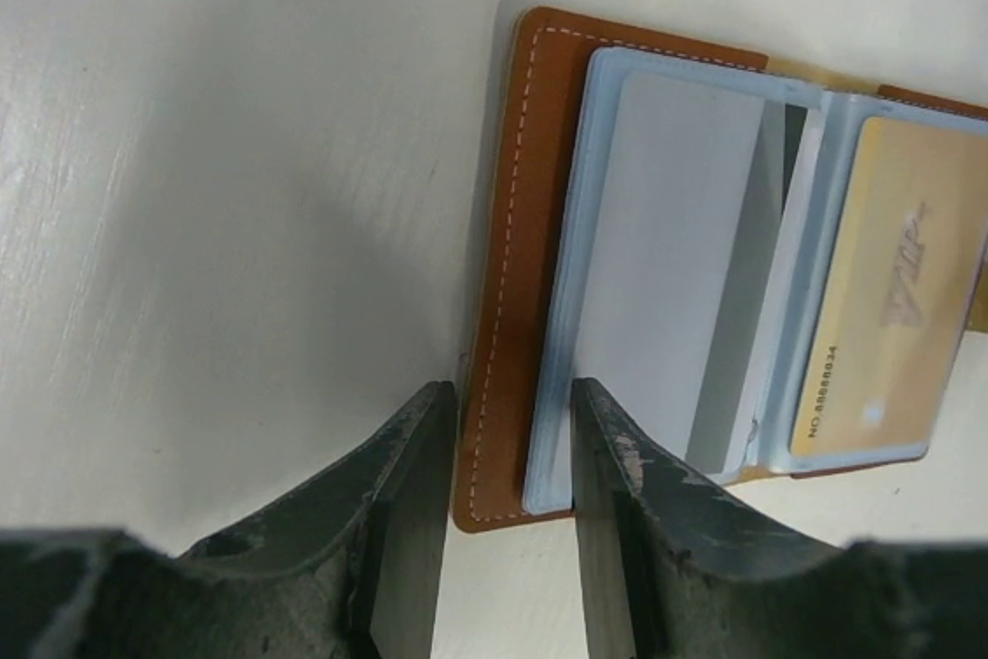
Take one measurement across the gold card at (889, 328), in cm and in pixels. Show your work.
Physical size ≈ 8.5 cm
Edge pixels: (858, 463), (937, 128)
Size in the image = sqrt((937 - 858)^2 + (463 - 128)^2) = 344 px
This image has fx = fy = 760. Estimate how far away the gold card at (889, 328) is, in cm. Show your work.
Distance = focal length * physical size / size in the image = 760 * 8.5 / 344 = 18.8 cm
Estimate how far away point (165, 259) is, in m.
0.116
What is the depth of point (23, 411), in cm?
11.2
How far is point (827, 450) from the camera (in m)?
0.187
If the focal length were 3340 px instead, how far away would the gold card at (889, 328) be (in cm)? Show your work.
Distance = focal length * physical size / size in the image = 3340 * 8.5 / 344 = 82.5 cm
